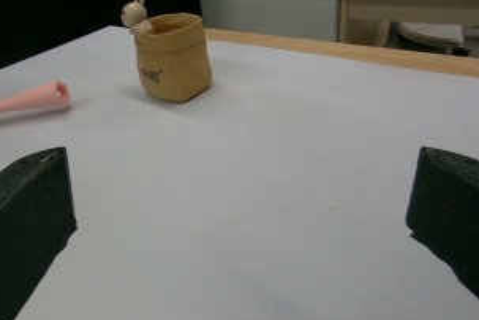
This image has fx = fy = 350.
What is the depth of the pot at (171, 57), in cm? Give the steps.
Real size: about 7.5 cm
Opposite edges: (136, 57), (204, 36)
Apparent size = sqrt((204 - 136)^2 + (57 - 36)^2) = 71 px
Depth = focal length * real size / apparent size = 350 * 7.5 / 71 = 37.0 cm
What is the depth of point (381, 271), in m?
0.178
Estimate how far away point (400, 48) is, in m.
1.835
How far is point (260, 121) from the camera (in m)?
0.318
